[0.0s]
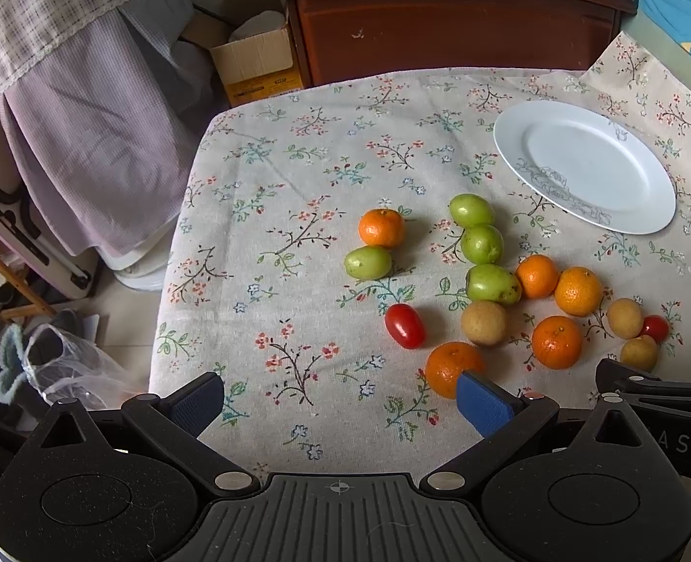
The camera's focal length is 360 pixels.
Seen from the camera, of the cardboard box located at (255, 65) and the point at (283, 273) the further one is the cardboard box located at (255, 65).
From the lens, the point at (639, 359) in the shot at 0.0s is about 17 cm away.
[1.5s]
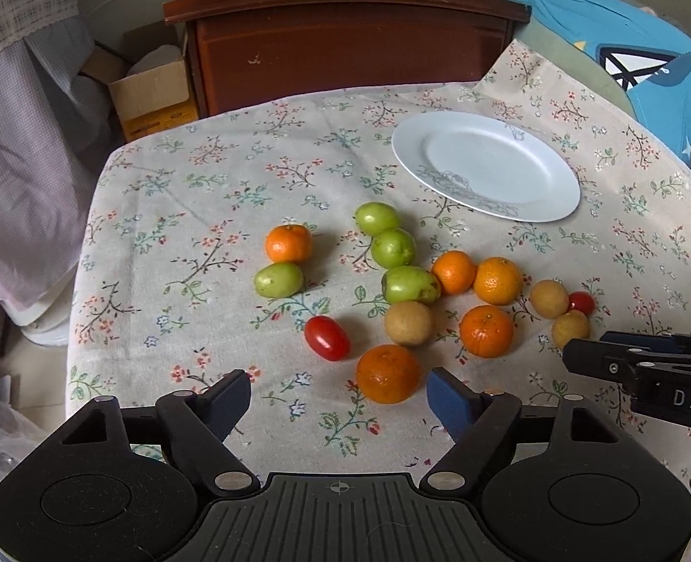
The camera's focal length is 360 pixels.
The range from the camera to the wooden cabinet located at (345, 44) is 39 cm.
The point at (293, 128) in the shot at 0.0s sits 38 cm from the camera.
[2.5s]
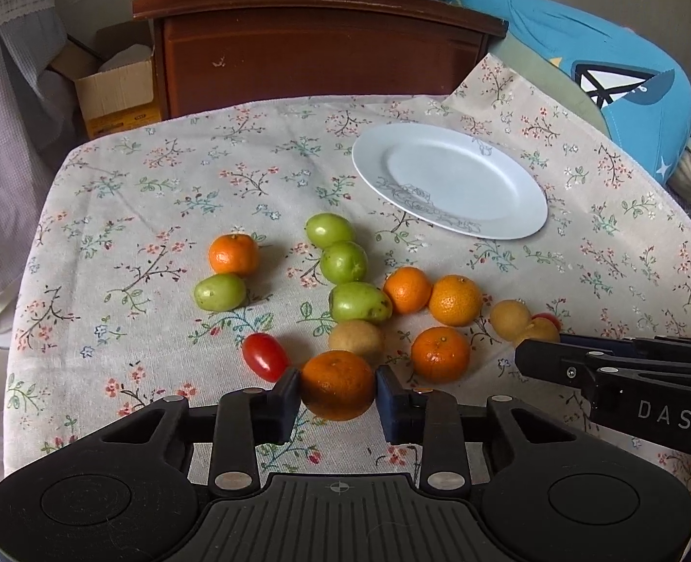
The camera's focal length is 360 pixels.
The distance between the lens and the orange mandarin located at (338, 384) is 13 cm.
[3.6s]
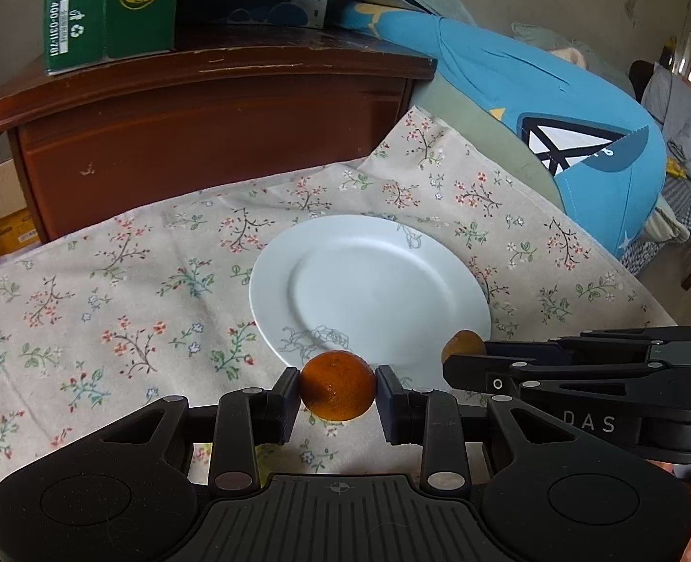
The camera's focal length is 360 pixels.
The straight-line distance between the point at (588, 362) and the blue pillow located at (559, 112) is 26 cm.
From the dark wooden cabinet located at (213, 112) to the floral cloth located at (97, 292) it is 20 cm.
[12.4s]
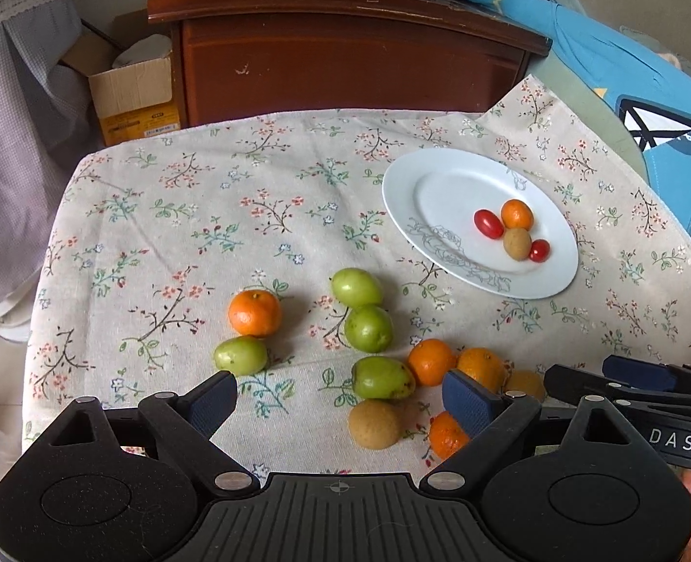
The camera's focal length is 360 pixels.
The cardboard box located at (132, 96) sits 40 cm from the camera.
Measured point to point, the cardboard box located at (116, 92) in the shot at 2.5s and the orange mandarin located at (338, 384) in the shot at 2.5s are 54 cm apart.
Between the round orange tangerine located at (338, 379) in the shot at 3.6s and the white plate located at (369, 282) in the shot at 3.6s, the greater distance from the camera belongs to the white plate.
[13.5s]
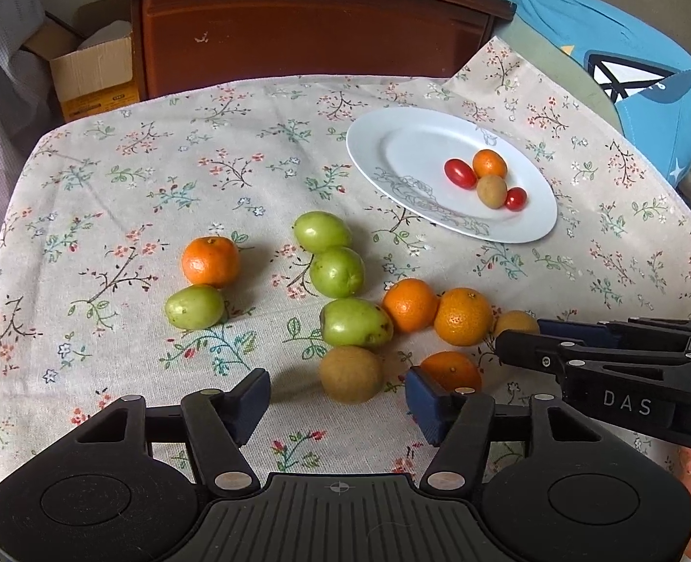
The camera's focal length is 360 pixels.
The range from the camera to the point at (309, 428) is 16 cm.
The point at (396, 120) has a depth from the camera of 35 cm.
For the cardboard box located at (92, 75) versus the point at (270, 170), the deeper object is the cardboard box located at (92, 75).
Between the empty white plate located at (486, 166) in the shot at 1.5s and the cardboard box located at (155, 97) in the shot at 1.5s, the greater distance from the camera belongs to the cardboard box.
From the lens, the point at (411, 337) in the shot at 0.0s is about 21 cm away.
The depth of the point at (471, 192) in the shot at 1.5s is 31 cm.
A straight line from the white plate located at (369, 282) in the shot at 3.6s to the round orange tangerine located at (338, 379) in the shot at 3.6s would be 19 cm long.
